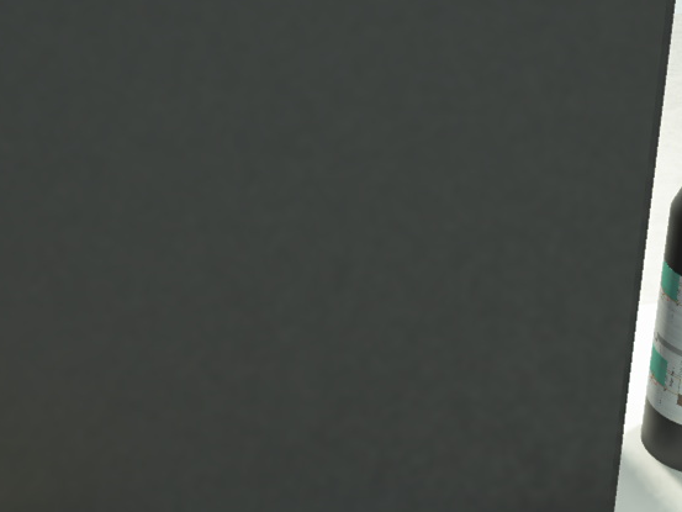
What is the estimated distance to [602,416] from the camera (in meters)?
0.530

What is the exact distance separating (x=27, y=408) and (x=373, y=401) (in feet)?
0.673

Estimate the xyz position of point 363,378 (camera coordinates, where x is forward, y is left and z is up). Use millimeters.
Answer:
(528, -13, -70)

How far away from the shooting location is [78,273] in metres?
0.507

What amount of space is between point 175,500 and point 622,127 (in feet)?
1.152

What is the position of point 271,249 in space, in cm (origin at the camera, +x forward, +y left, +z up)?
(49.3, 3.7, 0.3)

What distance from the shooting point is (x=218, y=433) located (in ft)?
1.815

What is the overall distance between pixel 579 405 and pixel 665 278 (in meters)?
0.125

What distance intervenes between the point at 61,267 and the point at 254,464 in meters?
0.166

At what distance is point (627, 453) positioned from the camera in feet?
2.145

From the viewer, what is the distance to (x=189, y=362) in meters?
0.530

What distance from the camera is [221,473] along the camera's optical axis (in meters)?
0.567

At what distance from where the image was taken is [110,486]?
578 mm

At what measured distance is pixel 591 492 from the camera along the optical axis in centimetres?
55.7

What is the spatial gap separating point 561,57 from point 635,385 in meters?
0.376

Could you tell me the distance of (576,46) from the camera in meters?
0.432

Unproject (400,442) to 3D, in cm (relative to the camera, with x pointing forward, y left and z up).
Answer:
(54.8, -3.6, -11.2)
